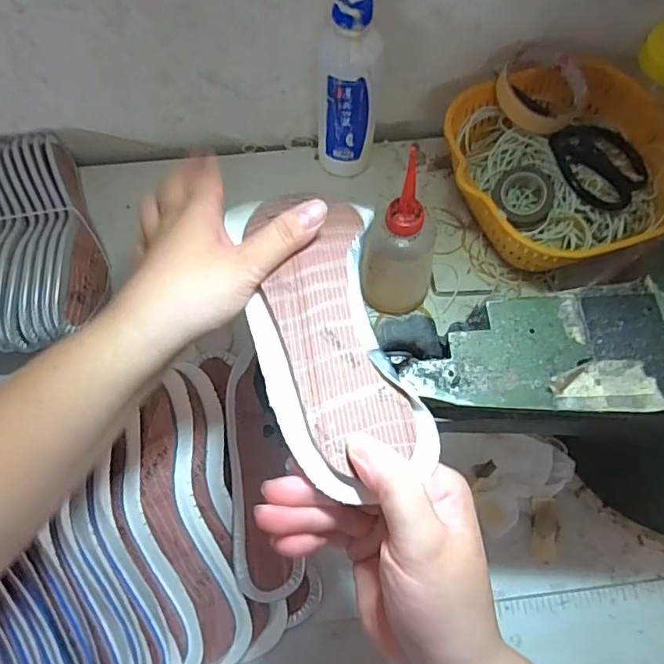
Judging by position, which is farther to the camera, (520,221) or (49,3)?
(520,221)

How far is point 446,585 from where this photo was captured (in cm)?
22.1

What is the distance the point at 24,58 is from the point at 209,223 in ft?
0.975

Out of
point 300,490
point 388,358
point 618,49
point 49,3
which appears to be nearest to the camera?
point 300,490

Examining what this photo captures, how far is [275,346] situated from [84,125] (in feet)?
1.220

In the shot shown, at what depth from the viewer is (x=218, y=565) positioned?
15.30 inches

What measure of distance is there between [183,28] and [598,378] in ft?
1.356

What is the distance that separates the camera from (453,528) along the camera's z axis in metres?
0.236

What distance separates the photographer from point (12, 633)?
342mm

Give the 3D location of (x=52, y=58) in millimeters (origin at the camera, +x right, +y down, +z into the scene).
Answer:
(-237, -231, 445)

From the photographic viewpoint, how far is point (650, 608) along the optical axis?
40.4 cm

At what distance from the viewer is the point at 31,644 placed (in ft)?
1.133

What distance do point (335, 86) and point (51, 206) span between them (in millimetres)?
272

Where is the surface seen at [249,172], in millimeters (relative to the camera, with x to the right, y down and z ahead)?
(-91, -175, 574)

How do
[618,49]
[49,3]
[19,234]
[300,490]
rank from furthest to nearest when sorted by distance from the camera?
[618,49], [19,234], [49,3], [300,490]

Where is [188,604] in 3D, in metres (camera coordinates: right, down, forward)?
(-0.106, 0.201, 0.377)

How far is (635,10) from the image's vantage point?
48.3 centimetres

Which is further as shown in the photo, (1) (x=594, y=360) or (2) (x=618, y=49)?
(2) (x=618, y=49)

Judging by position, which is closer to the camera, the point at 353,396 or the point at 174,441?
the point at 353,396

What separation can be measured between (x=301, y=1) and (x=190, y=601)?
0.478 m

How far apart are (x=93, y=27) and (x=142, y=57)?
0.139ft

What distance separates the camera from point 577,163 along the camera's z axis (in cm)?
49.5

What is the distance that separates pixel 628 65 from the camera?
0.518 meters
